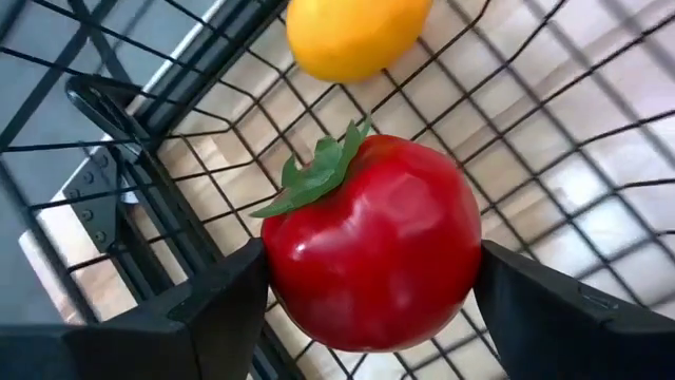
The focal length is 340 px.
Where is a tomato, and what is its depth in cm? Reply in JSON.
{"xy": [371, 245], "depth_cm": 8.4}
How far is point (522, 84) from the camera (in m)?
0.18
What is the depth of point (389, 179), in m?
0.09
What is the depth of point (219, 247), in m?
0.25
